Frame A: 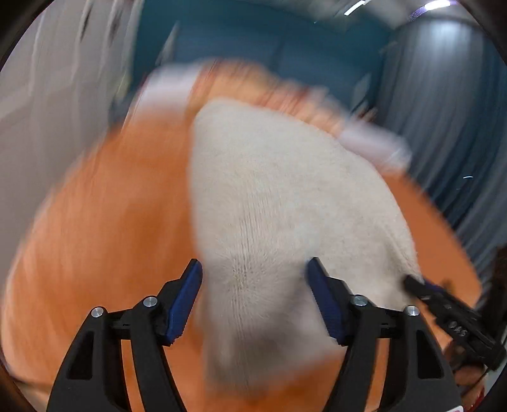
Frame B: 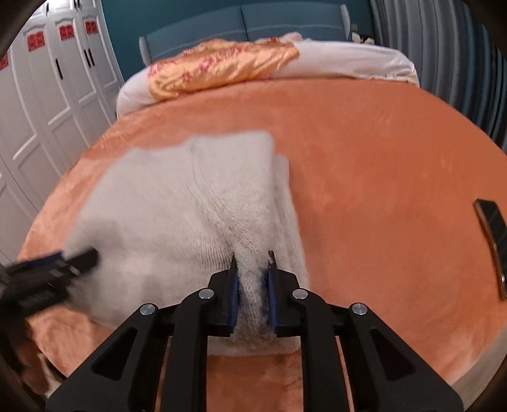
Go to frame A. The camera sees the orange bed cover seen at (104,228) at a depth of 296 millimetres.
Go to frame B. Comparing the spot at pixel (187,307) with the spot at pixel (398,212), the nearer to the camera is the spot at pixel (187,307).
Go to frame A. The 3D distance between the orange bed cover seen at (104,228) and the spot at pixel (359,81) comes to 2362 millimetres.
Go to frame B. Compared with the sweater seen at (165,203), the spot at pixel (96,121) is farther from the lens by 1014 millimetres.
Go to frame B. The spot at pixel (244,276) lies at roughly 106 millimetres from the camera.
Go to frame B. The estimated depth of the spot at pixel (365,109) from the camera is 401 millimetres.
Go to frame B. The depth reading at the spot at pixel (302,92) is 533 millimetres.
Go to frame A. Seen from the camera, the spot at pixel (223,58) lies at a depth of 1264 millimetres.
